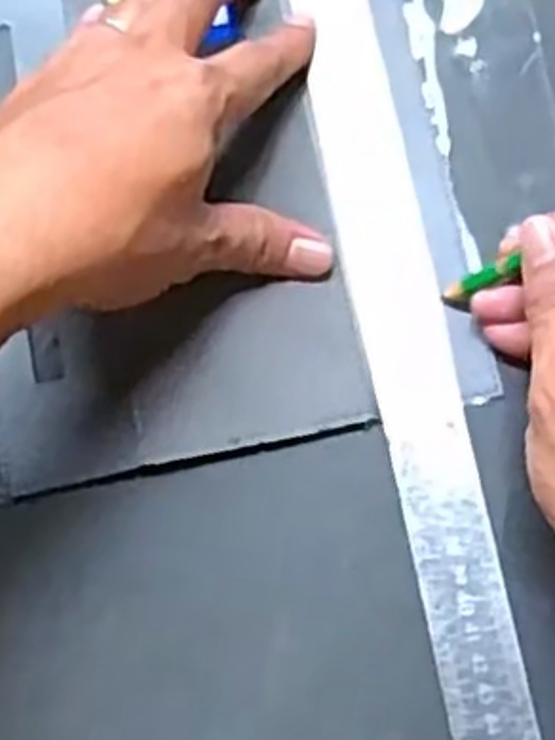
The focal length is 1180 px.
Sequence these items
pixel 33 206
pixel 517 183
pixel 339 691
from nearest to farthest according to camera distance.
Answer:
pixel 33 206, pixel 339 691, pixel 517 183

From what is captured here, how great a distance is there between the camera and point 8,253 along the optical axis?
32.8cm

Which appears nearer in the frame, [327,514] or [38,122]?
[38,122]

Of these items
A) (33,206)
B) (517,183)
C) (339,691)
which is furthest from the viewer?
(517,183)

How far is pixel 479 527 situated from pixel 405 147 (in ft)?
0.475

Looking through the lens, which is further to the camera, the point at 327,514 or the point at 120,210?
the point at 327,514

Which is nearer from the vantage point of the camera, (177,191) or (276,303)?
(177,191)

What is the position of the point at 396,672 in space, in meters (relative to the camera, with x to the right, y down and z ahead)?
(0.040, 0.100, 0.389)

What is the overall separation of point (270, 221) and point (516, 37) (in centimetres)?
12.5

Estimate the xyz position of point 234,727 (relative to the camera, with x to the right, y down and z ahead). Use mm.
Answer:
(-14, 117, 389)

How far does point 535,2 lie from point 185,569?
0.252m

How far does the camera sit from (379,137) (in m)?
0.440

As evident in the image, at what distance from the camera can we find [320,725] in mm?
386

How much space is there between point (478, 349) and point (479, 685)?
0.116 meters

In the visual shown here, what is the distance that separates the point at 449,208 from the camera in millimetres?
431

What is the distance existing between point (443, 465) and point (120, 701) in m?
0.135

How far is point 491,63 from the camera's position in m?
0.445

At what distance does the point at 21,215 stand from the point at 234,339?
110 mm

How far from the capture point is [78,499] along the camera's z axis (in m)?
0.415

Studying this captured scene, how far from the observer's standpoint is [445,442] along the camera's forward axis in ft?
1.337

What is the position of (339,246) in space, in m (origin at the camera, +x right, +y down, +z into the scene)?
(0.023, -0.045, 0.428)

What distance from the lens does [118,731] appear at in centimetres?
39.5

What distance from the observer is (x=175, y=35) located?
0.395 metres
